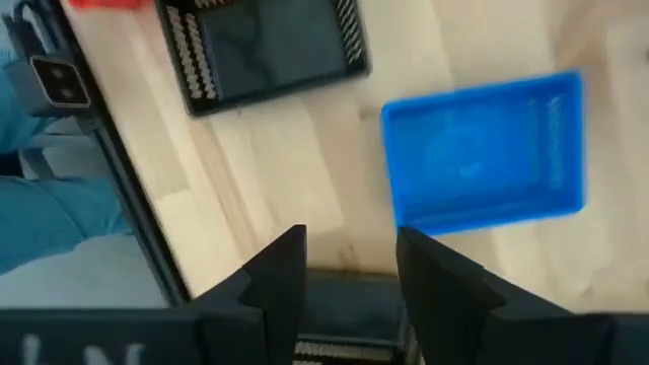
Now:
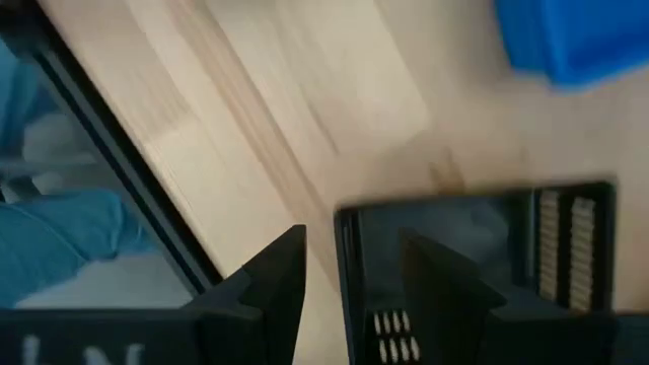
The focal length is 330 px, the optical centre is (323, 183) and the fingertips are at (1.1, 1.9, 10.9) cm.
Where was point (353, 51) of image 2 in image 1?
[299, 166]
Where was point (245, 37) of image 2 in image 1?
[231, 142]
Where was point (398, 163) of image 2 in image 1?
[319, 244]
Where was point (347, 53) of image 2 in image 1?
[295, 167]
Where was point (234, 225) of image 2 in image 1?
[204, 264]
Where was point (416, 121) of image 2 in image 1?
[335, 219]
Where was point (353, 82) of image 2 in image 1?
[297, 186]
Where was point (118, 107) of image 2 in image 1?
[140, 172]
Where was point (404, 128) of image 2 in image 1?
[326, 221]
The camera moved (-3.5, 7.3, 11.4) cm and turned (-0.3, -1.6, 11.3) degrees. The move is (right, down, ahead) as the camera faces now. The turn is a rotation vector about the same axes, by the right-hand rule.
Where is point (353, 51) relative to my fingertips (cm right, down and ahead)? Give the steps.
In image 1: (299, 166)
Lens distortion: small
Corrected for the turn = (299, 166) rotated by (0.3, 1.6, -11.3) degrees = (305, 168)
Parallax in y = 168 - 51 = 117 px
Pixels from centre = 168 - 183 = -15 px
Depth = (focal length * move down - pixels from centre * move ahead) / parallax = (330 * 7.3 - (-15) * 11.4) / 117 = (2409 - (-171)) / 117 = 2580 / 117 = 22.1 cm
Right of the camera = (x - centre x) * depth / focal length = (353 - 323) * 22.1 / 330 = 2.0 cm
Down from the camera = (y - centre y) * depth / focal length = (51 - 183) * 22.1 / 330 = -8.8 cm
From the fingertips = (right, down, depth) - fingertips = (2.0, -8.8, 22.1) - (1.1, 1.9, 10.9) = (0.9, -10.7, 11.2) cm
Would closing now pinch that exact spot? no
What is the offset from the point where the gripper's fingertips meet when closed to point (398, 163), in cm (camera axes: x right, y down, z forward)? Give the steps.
In image 1: (319, 244)
Lens distortion: small
Corrected for the turn = (319, 244) rotated by (0.3, 1.6, -11.3) degrees = (340, 241)
Parallax in y = 241 - 163 = 78 px
Pixels from centre = 241 - 183 = 58 px
Depth = (focal length * move down - pixels from centre * move ahead) / parallax = (330 * 7.3 - 58 * 11.4) / 78 = (2409 - 661.2) / 78 = 1747.8 / 78 = 22.4 cm
Right of the camera = (x - centre x) * depth / focal length = (398 - 323) * 22.4 / 330 = 5.1 cm
Down from the camera = (y - centre y) * depth / focal length = (163 - 183) * 22.4 / 330 = -1.4 cm
From the fingertips = (right, down, depth) - fingertips = (5.1, -1.4, 22.4) - (1.1, 1.9, 10.9) = (4.0, -3.3, 11.5) cm
Would closing now pinch that exact spot? no
